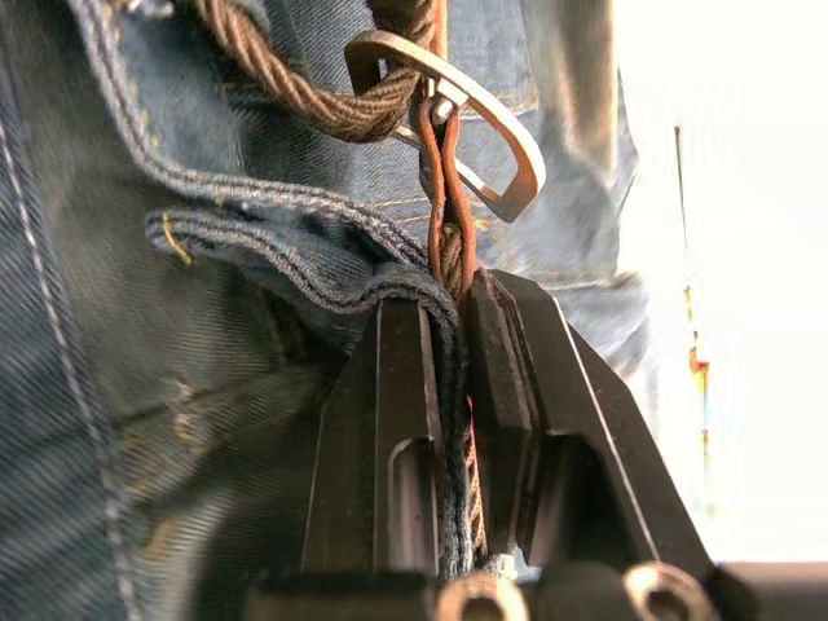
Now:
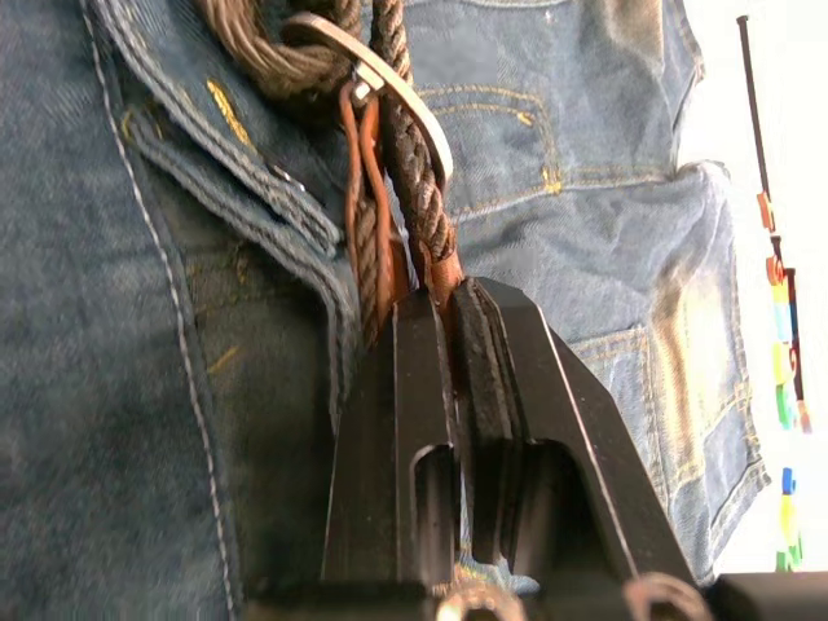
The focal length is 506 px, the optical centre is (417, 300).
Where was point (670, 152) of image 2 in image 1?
[617, 258]
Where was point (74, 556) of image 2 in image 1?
out of view
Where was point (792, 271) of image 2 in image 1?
[706, 364]
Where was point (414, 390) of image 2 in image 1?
on the gripper
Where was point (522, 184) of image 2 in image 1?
hidden
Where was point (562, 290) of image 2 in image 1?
hidden
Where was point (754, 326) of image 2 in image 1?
[675, 417]
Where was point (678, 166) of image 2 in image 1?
[620, 271]
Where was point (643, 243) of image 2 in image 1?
hidden
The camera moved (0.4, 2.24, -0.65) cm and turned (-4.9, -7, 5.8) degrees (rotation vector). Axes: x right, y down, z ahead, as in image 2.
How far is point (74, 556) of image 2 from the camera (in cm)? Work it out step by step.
Same point in image 1: out of view, so can't triangulate
Depth by eye ≈ 9.1 cm
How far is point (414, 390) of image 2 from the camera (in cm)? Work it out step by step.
Same point in image 1: it moves with the camera, so can't triangulate
Depth by eye ≈ 6.6 cm
